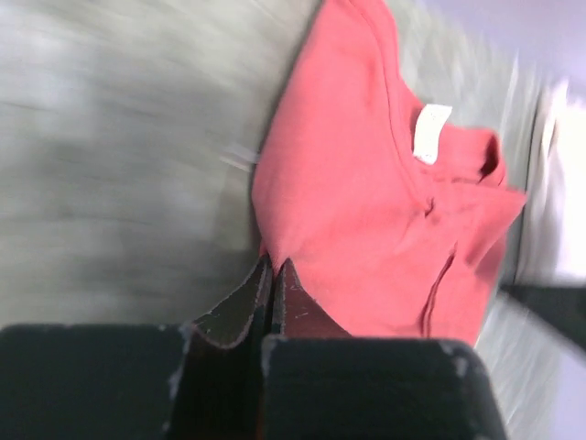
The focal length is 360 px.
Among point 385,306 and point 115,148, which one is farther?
point 385,306

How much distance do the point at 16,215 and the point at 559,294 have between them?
0.29m

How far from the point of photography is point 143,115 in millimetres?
111

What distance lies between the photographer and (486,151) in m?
0.26

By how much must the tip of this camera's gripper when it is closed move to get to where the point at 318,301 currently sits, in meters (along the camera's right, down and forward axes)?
(0.019, 0.020, 0.021)

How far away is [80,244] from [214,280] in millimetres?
48

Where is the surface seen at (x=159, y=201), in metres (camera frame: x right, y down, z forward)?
(-0.044, -0.007, 0.118)

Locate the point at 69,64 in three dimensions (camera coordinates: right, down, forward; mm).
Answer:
(-61, -43, 97)

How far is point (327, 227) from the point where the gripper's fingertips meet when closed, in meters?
0.03

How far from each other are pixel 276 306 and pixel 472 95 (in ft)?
0.73

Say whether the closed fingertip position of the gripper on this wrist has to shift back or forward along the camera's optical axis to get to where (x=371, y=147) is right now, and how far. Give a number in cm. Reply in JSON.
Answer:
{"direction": "forward", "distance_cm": 3.0}

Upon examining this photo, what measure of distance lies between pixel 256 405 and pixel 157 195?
0.08m

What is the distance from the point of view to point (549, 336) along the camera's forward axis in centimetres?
47.4

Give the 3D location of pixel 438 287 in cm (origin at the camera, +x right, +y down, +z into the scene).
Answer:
(10.1, 4.5, 24.6)

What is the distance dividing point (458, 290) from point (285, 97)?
204 millimetres

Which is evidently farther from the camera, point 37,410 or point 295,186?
point 295,186

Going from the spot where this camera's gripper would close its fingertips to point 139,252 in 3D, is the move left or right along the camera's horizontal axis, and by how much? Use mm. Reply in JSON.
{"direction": "left", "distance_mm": 44}

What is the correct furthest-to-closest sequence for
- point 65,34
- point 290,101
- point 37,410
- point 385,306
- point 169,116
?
1. point 385,306
2. point 290,101
3. point 169,116
4. point 65,34
5. point 37,410

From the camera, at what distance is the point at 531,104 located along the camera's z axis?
315 mm

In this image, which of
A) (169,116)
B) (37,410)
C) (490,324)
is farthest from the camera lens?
(490,324)

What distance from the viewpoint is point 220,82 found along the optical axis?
12.6cm

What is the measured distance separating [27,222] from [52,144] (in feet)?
0.07

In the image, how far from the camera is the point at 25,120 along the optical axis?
0.09 meters

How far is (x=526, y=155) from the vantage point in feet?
1.06

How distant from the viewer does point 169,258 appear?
0.405ft

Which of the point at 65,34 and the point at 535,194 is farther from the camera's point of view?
the point at 535,194

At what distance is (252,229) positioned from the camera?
144mm
